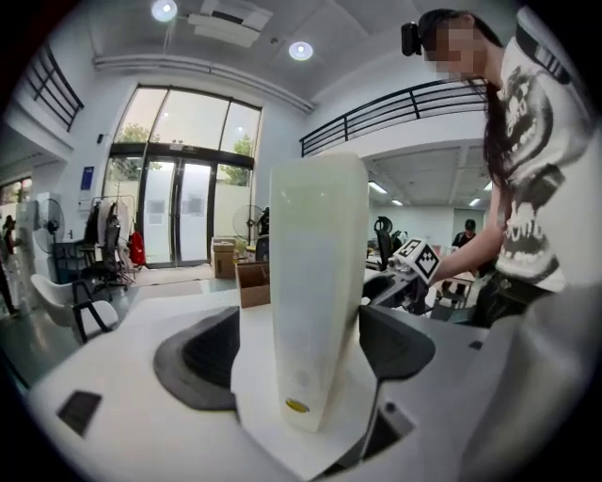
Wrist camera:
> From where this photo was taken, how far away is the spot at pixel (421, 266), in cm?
21.7 cm.
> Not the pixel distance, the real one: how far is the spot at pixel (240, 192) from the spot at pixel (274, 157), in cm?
129.7 cm.
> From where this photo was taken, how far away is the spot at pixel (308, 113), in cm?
368.6 cm.
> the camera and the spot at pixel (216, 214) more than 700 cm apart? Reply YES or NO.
NO.
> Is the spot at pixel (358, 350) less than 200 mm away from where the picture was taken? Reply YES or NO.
NO.
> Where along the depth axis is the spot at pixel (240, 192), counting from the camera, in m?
3.320 m.
